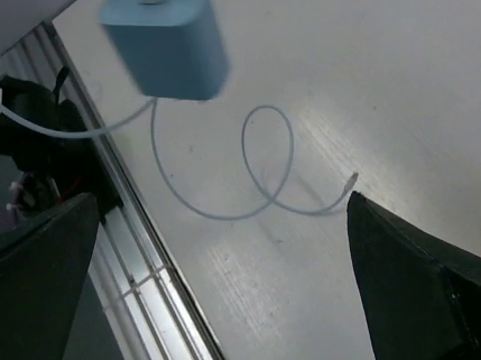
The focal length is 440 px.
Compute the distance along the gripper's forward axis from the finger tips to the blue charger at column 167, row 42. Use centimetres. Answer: 5.4 cm.
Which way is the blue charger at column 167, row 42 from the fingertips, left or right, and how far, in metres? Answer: Approximately 0.020 m left.
